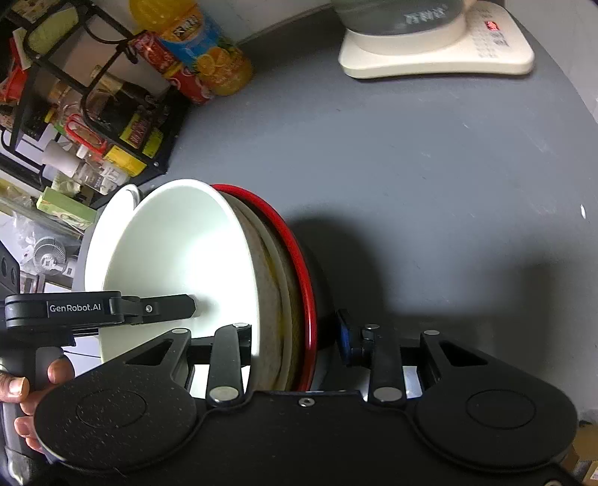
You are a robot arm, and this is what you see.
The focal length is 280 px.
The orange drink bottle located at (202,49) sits 12.2in from the camera.
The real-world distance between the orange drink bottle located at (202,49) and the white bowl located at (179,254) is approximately 12.9in.
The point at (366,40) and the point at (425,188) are 7.0in apart.
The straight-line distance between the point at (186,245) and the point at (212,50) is 12.9in.
